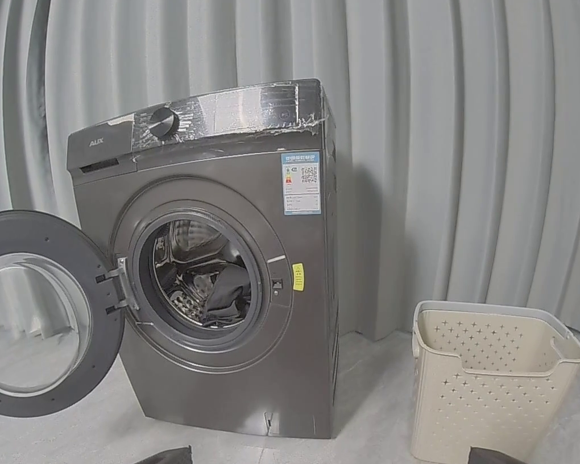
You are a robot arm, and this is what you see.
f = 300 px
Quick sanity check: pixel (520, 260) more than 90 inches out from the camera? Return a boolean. false
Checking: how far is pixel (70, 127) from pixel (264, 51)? 37.3 inches
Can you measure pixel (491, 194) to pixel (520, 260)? 12.0 inches
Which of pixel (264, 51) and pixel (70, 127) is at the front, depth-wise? pixel (264, 51)
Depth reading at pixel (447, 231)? 40.5 inches
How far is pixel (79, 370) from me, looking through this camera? 22.2 inches
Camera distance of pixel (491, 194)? 38.1 inches
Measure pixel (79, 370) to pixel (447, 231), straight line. 48.0 inches
